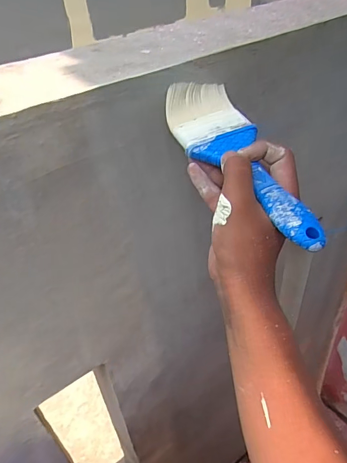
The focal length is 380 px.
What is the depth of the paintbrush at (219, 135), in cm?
33.7
